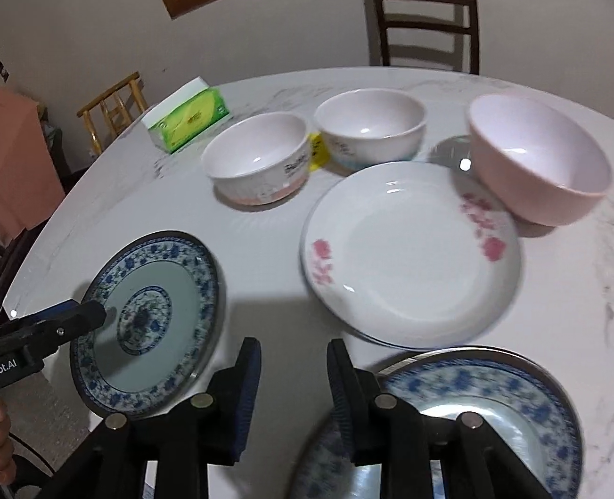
**How far is point (219, 77) from me, looking through this camera? In meters, please. Reply in plain English.**
It's about 1.124 m away.

**how much farther is point (108, 74) compared to point (418, 360)
In meters, please. Reply in plain English.**
0.979 m more distance.

**Depth estimate for point (484, 463), please. In meters, please. Reply in plain English.**
I'd say 0.047 m.

**I want to know how far point (421, 125) is from the camera. In meters, please. Reply in plain English.**
About 0.230 m.

**I need to know which is nearer the camera, point (307, 322) or point (293, 172). Reply in plain English.**
Point (307, 322), by the look of it.

**Compute the norm of the vector from point (418, 360) to point (421, 125). In meters, please. Reply in plain English.**
About 0.196 m, straight-line.

